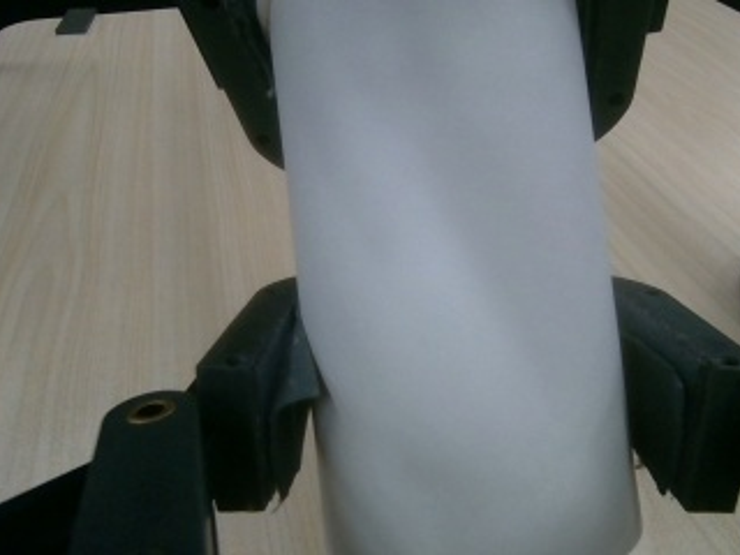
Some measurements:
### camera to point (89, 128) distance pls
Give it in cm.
29.8 centimetres.

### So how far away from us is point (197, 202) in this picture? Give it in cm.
25.1 centimetres.

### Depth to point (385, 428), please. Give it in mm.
63 millimetres.

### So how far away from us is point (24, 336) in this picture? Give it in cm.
19.9 centimetres.

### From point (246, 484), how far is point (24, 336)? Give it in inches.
6.9 inches.

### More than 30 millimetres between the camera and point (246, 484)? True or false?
True.

